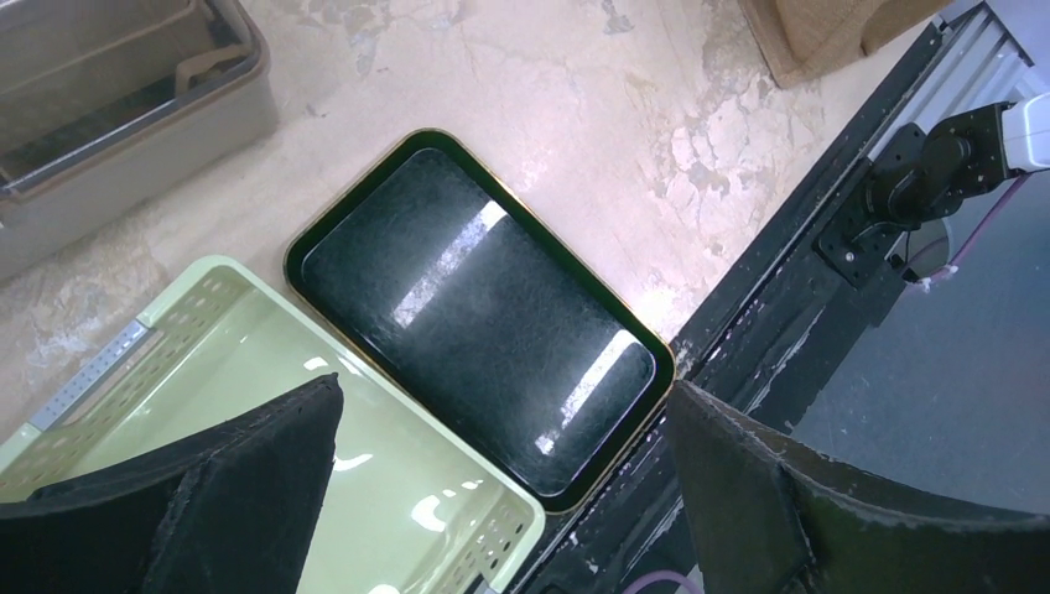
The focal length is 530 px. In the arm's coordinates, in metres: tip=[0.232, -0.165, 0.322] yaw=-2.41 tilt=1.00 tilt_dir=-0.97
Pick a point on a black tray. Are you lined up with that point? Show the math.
Black tray: at (431, 269)
Spot straight below the gripper: (444, 380)
Error right in the image ≈ -0.014 m
Error up in the image ≈ 0.094 m
Image right, in the arm's axes = (cos(yaw), sin(yaw)) = (cos(-2.41), sin(-2.41)) = (-0.744, -0.668)
Image up, in the arm's axes = (-sin(yaw), cos(yaw)) = (0.668, -0.744)
Move = error right × image right + error up × image up = -0.014 × (-0.744, -0.668) + 0.094 × (0.668, -0.744) = (0.073, -0.061) m
Target = tip + move = (0.232, -0.165) + (0.073, -0.061) = (0.305, -0.226) m
Length of the move = √(0.073² + (-0.061)²) = 0.095 m
Lined up (within 0.02 m)? 0.095 ≥ 0.02, so no
